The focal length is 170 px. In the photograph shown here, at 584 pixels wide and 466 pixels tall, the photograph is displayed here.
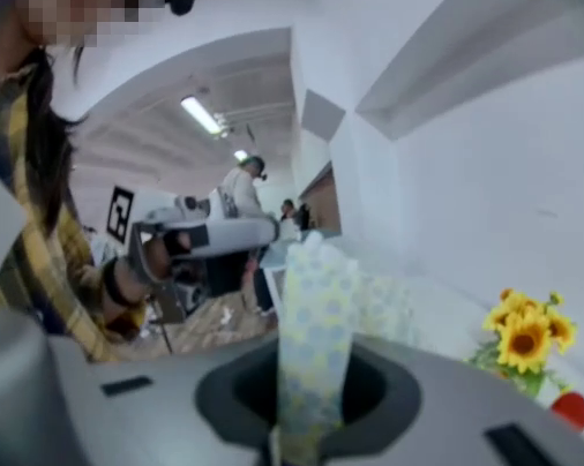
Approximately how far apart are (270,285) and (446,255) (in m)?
1.09

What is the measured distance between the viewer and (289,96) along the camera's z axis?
2618 millimetres

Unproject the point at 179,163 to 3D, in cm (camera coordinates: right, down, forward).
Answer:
(-371.8, -232.5, 513.2)

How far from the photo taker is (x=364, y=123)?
641 mm

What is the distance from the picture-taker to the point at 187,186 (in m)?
5.98

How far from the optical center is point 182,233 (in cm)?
15.8

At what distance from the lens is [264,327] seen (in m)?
1.75

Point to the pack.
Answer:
(315,324)

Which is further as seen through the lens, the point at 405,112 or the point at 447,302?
the point at 405,112

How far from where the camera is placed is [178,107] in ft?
8.26

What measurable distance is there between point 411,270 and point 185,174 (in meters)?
7.29

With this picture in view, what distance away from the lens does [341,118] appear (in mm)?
706

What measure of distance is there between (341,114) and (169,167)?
6543mm

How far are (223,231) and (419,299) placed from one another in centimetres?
57.8

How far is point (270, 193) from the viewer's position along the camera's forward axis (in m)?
5.91

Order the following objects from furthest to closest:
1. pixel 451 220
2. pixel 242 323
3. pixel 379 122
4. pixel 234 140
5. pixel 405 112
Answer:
pixel 234 140 > pixel 242 323 > pixel 379 122 > pixel 405 112 > pixel 451 220

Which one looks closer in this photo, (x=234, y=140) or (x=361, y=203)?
(x=361, y=203)

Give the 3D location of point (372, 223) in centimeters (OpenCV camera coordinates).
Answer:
(34.6, -4.6, 70.6)
